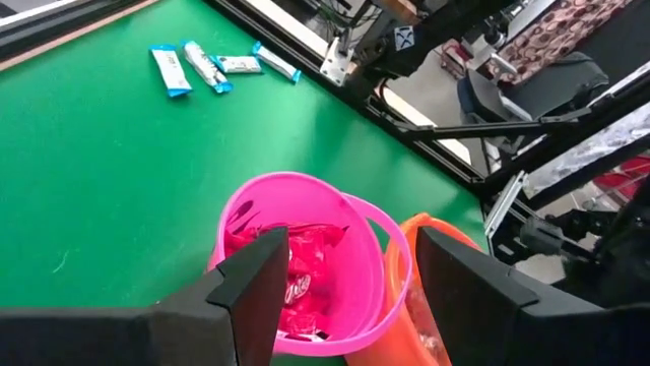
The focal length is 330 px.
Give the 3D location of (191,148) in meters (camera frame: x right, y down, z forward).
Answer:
(-0.160, -0.044, 0.388)

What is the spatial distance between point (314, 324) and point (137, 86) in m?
0.34

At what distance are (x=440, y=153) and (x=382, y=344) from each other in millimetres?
533

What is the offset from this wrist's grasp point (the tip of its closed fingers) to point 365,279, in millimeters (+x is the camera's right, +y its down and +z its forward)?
(22, 60, 171)

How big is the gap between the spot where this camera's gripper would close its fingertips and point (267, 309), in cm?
4.0

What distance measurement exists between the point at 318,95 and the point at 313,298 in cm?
41.2

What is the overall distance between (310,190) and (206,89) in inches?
10.00

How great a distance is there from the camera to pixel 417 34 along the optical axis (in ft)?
1.76

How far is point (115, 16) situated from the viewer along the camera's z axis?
1.420 feet

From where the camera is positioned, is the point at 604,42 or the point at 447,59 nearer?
the point at 604,42

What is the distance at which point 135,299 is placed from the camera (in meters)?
0.27

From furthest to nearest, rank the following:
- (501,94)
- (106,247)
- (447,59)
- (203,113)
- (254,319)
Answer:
(447,59) > (501,94) > (203,113) > (106,247) > (254,319)

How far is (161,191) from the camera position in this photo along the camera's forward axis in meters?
0.34

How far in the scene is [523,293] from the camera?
6.3 centimetres

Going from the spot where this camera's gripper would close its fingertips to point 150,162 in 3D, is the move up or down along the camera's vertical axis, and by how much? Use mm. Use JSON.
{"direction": "up", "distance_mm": 45}

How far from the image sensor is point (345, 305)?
11.18 inches

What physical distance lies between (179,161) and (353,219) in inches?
8.26

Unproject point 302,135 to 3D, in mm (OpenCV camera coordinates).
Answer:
(-39, -78, 514)

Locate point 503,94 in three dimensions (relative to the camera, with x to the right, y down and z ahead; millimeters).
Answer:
(1461, -763, 2711)

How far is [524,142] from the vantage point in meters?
0.71

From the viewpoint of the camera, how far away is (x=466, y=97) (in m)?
2.35

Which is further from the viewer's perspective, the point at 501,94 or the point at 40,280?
the point at 501,94

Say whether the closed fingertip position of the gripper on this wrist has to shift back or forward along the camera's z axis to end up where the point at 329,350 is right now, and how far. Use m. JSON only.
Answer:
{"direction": "forward", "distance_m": 0.086}

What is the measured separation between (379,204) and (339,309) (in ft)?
0.86

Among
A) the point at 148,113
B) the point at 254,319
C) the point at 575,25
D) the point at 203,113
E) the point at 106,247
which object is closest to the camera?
the point at 254,319

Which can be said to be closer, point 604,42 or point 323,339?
point 323,339

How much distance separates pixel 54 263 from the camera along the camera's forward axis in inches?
10.11
